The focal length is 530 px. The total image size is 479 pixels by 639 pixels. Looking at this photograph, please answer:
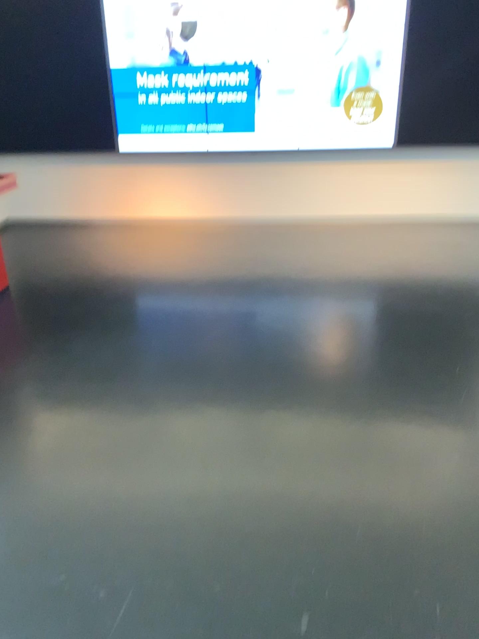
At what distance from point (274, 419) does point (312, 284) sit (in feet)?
6.62

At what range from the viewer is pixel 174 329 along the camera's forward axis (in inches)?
145

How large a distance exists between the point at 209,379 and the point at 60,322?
137 centimetres

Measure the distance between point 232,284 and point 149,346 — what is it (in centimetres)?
124

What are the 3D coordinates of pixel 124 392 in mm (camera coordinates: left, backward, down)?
(640, -2986, 447)

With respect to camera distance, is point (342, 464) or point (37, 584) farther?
point (342, 464)

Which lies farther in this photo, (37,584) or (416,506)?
(416,506)

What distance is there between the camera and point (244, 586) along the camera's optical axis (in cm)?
185

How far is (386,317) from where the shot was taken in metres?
3.84

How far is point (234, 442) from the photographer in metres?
2.57

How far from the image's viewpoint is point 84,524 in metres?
2.11

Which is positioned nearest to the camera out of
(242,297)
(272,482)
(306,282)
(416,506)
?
(416,506)

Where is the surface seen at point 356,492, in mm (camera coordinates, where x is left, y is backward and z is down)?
(-501, -2246, 758)

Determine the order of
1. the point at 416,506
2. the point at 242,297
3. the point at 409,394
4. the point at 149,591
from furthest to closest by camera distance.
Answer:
the point at 242,297, the point at 409,394, the point at 416,506, the point at 149,591

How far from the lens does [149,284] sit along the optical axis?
15.0 ft

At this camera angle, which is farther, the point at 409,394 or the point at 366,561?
the point at 409,394

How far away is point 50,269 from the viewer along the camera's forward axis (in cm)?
487

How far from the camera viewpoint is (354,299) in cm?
417

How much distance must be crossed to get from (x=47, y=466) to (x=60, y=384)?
28.3 inches

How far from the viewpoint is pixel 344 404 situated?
2842 millimetres

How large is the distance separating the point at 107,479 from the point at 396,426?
1418mm

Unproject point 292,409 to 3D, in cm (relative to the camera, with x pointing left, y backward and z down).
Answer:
(-28, -281, 51)

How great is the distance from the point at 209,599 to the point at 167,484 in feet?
1.94
